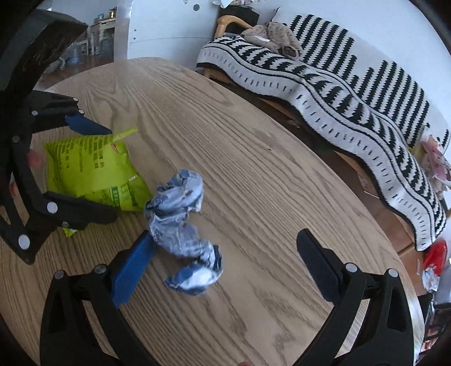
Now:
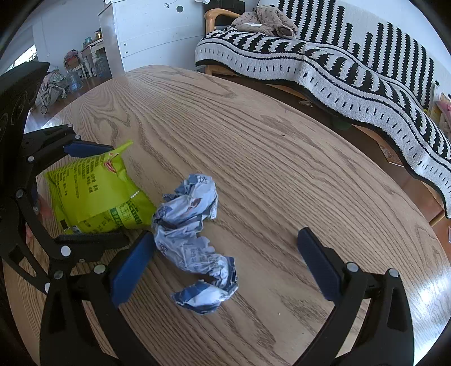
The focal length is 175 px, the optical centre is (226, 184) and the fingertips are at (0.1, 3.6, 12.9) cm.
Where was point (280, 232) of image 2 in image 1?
[256, 230]
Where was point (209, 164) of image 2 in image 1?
[200, 162]
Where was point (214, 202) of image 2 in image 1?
[200, 196]
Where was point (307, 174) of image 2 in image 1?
[285, 186]
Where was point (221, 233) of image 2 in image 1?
[205, 224]
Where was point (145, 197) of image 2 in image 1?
[142, 182]
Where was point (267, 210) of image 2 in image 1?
[246, 210]
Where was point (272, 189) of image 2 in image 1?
[253, 194]
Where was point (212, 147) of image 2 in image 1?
[205, 148]
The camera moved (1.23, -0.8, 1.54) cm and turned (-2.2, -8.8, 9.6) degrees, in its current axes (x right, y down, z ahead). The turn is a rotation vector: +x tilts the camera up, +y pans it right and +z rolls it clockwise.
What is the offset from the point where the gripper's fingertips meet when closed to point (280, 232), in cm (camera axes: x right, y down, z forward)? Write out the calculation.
In image 1: (256, 230)
Lens distortion: small
With the camera's turn undone = (256, 230) rotated by (2.2, 8.8, -9.6) degrees = (291, 217)
Shift in y = 217 - 232 = -15 px
Pixels from centre = 217 - 184 = 33 px
Depth = (focal length * move down - pixels from centre * move ahead) / shift = (175 * (-0.8) - 33 * 1.54) / (-15) = (-140 - 50.82) / (-15) = -190.82 / (-15) = 12.7 cm
Right of the camera ≈ 4.2 cm
Down from the camera ≈ 3.7 cm
Offset = (right, down, depth) - fingertips = (4.2, 3.7, 12.7) - (0.1, 3.6, 12.9) = (4.1, 0.1, -0.2) cm
Is that point where the fingertips would close? maybe
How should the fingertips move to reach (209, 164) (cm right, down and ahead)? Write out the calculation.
In image 1: (200, 162)
Lens distortion: small
With the camera's turn undone = (200, 162) rotated by (2.2, 8.8, -9.6) degrees = (223, 158)
Shift in x = 223 - 209 = 14 px
Pixels from centre = 223 - 226 = -3 px
Depth = (focal length * move right - pixels from centre * move ahead) / shift = (175 * 1.23 - (-3) * 1.54) / 14 = (215.25 - (-4.62)) / 14 = 219.87 / 14 = 15.7 cm
Right of the camera = (x - centre x) * depth / focal length = (209 - 226) * 15.7 / 175 = -1.5 cm
Down from the camera = (y - centre y) * depth / focal length = (164 - 184) * 15.7 / 175 = -1.8 cm
Offset = (right, down, depth) - fingertips = (-1.5, -1.8, 15.7) - (0.1, 3.6, 12.9) = (-1.6, -5.4, 2.8) cm
Is that point where the fingertips would close? no
